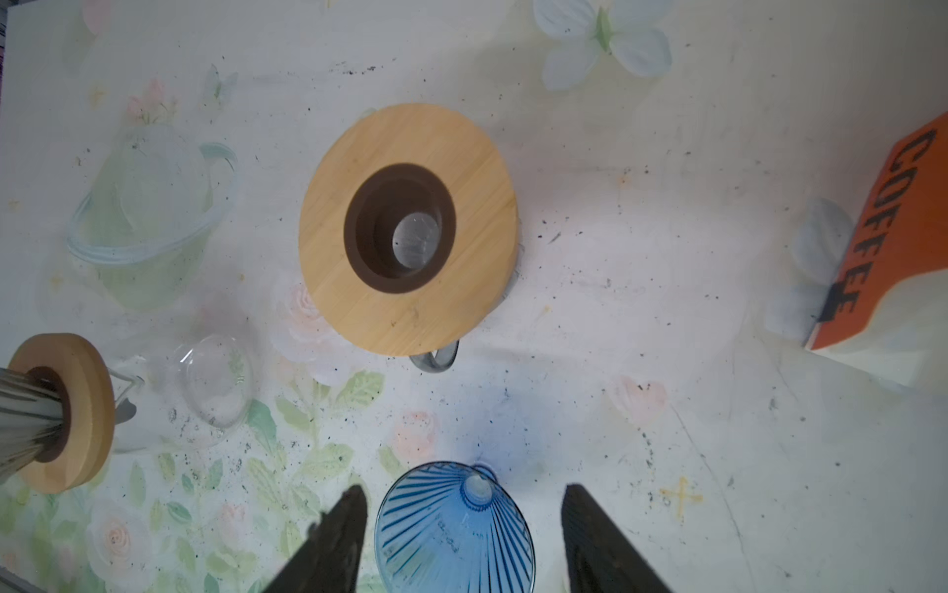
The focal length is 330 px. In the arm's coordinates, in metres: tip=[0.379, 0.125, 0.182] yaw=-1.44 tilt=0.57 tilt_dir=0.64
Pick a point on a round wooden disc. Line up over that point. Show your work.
Round wooden disc: at (403, 319)
Where the gripper would land: (526, 387)
Offset right in the image ≈ -0.049 m
Offset up in the image ≈ 0.049 m
Image right, in the arm's axes = (cos(yaw), sin(yaw)) = (cos(-1.44), sin(-1.44)) = (0.130, -0.991)
Image up, in the arm's axes = (-sin(yaw), cos(yaw)) = (0.991, 0.130)
Move = offset right × image right + offset up × image up = -0.049 × (0.130, -0.991) + 0.049 × (0.991, 0.130) = (0.042, 0.055) m
Goal = tip + move = (0.379, 0.125) + (0.042, 0.055) = (0.421, 0.180) m
Length of the move = √(0.042² + 0.055²) = 0.069 m
Lined up before moving (within 0.02 m)? 0.069 ≥ 0.02, so no
